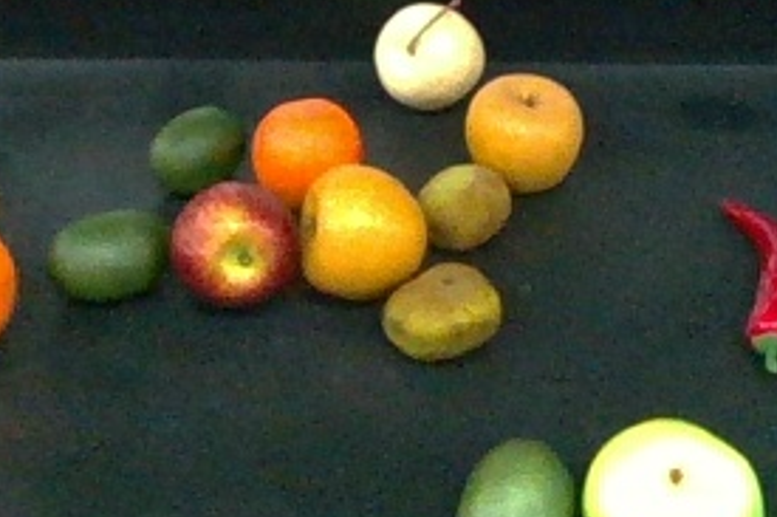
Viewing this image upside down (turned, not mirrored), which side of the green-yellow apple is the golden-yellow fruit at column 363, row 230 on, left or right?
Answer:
Right.
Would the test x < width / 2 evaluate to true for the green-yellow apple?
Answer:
No.
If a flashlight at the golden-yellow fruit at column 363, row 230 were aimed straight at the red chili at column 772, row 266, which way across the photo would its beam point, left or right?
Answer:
Right.
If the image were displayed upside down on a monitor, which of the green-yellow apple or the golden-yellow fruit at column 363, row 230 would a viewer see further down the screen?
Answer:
The golden-yellow fruit.
